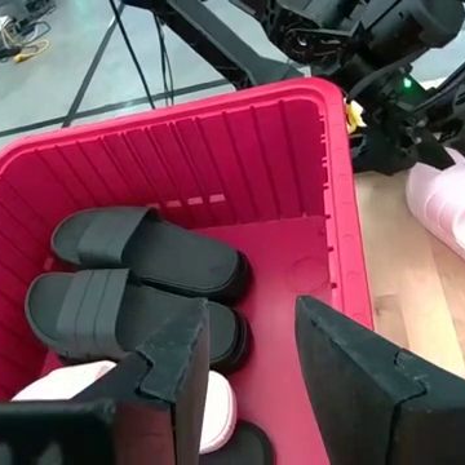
**Question:** How far forward is the bin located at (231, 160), measured from the fingertips along where the gripper points?
**Answer:** I'd say 438 mm.

